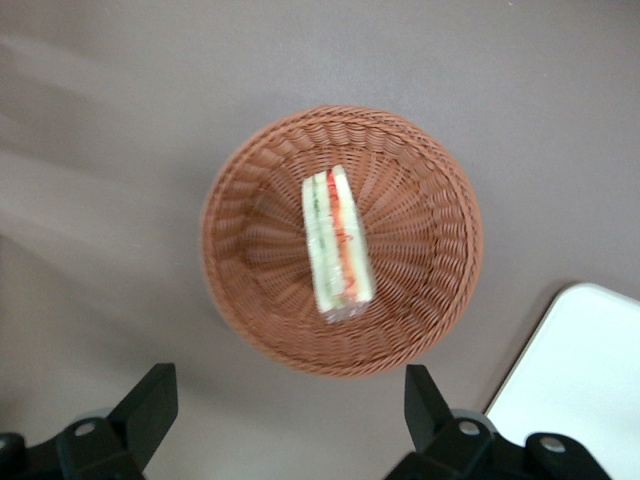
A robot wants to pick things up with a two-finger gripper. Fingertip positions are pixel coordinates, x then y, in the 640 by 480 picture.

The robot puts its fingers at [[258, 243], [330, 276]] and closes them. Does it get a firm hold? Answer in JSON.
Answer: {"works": false, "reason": "finger_hits_object"}

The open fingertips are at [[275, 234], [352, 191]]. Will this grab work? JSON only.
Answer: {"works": false, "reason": "slips"}

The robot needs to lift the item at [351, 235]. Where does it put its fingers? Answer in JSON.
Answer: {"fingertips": [[298, 259], [375, 239]]}

